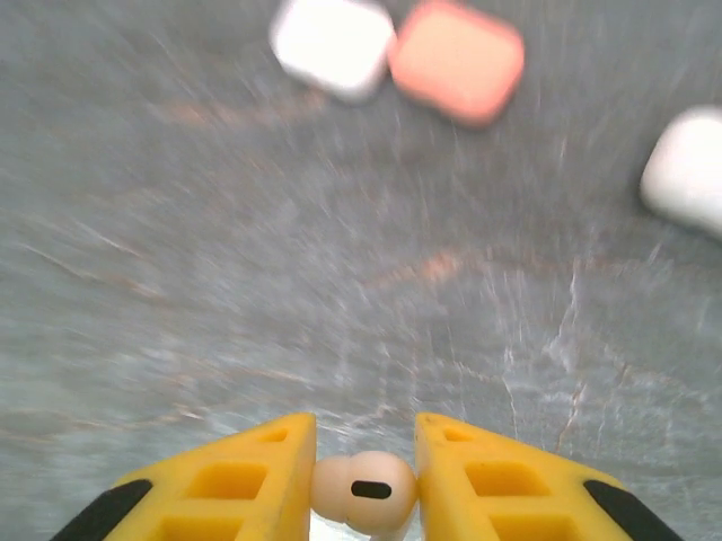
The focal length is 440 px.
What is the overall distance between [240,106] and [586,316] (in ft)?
0.68

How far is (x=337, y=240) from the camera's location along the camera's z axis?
22.3 cm

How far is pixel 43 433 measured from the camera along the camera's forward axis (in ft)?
0.79

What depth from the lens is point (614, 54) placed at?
0.21 meters

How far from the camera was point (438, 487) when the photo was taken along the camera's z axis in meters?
0.07

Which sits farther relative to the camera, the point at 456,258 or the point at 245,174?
the point at 245,174

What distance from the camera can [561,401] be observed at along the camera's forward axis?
19.6cm

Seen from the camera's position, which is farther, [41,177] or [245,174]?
[41,177]

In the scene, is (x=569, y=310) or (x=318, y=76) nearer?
(x=569, y=310)

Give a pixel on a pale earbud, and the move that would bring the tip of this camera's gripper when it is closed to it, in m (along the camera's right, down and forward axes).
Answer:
(363,490), offset (-0.001, 0.008, -0.008)

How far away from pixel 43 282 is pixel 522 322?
0.26 metres

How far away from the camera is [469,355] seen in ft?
0.67

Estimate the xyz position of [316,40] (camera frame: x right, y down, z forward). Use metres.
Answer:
(-0.024, -0.113, 0.218)

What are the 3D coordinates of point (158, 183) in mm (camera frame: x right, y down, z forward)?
(-116, -47, 246)

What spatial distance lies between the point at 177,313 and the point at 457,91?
180 mm

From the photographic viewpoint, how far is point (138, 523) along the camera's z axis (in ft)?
0.18

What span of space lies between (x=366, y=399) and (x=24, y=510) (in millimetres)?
198

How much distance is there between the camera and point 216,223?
23.6 centimetres
